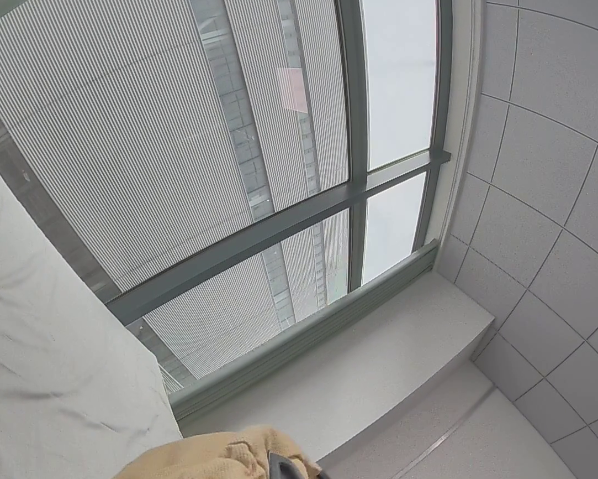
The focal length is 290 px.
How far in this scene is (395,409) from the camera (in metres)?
1.949

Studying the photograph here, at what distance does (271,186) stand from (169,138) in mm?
625

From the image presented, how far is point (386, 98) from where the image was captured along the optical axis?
181.5cm

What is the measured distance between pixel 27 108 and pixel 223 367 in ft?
6.135

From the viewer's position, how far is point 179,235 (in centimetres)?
141.8

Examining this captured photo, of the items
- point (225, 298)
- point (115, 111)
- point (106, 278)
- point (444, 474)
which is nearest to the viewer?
point (115, 111)

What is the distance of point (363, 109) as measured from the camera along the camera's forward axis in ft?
5.532

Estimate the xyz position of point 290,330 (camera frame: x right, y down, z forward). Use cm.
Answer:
(-5.6, 68.0, 208.8)

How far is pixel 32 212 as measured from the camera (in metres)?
0.901

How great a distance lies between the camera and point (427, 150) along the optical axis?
2.319 metres

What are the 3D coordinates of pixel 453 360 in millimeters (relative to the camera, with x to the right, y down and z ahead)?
(1391, 984, 2230)

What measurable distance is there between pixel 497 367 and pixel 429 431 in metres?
0.995

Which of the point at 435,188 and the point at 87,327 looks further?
the point at 435,188

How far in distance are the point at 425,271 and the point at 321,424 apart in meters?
1.849

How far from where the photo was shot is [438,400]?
2510 millimetres

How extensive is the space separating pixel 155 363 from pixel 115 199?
92.6 centimetres

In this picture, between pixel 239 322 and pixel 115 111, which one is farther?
pixel 239 322

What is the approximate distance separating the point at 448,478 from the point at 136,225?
320.6 centimetres

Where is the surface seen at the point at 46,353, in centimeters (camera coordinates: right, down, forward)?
(-61.4, 24.6, 49.0)

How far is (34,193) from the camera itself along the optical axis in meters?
0.883

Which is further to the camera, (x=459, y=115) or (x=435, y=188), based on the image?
(x=435, y=188)

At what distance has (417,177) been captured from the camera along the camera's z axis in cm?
231.4

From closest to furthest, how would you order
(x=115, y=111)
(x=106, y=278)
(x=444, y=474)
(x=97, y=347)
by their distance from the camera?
(x=97, y=347) → (x=115, y=111) → (x=106, y=278) → (x=444, y=474)
